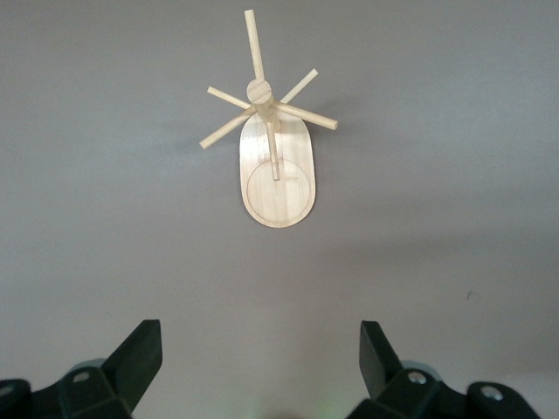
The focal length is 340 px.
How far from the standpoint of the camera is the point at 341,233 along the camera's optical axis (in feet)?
2.123

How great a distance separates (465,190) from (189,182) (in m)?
0.520

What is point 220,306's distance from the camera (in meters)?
0.671

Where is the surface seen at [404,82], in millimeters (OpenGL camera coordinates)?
(222, 237, -610)

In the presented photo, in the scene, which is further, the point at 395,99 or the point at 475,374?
the point at 475,374

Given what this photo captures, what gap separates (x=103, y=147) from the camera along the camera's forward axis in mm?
636

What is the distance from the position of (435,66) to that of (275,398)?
0.714 metres

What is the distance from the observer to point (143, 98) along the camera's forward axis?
623 millimetres

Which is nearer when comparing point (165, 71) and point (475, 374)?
point (165, 71)

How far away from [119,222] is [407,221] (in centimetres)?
55.4

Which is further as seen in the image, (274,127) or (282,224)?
(282,224)

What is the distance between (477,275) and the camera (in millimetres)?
651

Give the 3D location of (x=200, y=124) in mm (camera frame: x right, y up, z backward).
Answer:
(-152, 165, -627)

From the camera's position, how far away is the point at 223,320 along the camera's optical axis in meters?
0.675

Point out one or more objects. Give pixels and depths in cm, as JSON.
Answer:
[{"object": "rack", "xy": [276, 179], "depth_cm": 62.3}]

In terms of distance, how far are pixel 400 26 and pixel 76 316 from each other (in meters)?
0.834

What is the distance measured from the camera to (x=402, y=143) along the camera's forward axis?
0.624 meters

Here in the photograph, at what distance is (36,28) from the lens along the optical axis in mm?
611
